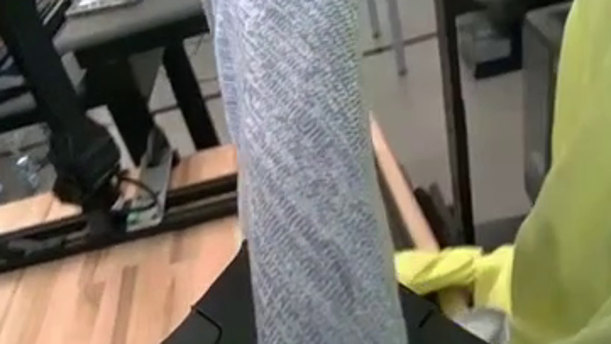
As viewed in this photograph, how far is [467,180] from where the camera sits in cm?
125.8

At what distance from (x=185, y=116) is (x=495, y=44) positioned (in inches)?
59.10

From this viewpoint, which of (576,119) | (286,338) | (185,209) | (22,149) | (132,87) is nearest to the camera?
(286,338)

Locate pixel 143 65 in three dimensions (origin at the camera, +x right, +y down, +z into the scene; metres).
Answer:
(-0.304, -0.199, 0.992)

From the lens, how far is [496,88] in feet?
7.286

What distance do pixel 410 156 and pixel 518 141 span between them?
35.4 centimetres

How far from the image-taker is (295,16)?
0.065 m

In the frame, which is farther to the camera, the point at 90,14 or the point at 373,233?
the point at 90,14

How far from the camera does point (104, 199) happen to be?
0.725m

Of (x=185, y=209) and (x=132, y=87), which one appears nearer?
(x=185, y=209)

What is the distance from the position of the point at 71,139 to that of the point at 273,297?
2.125 feet

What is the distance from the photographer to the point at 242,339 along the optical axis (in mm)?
65

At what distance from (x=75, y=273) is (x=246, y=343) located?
721mm

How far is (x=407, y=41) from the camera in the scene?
2754 millimetres

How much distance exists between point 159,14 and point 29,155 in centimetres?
203.1

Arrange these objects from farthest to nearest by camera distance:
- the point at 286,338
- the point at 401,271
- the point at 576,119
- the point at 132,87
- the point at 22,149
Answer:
the point at 22,149 > the point at 132,87 > the point at 401,271 > the point at 576,119 > the point at 286,338

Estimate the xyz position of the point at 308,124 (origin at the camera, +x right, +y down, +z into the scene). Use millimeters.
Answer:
(0, -5, 63)

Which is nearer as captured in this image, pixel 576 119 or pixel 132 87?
pixel 576 119

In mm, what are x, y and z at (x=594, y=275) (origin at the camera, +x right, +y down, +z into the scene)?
(156, 56, 316)

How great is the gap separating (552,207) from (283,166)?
0.323 m

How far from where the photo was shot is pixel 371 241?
0.208ft

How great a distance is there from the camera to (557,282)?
35.4cm

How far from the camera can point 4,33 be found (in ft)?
1.812
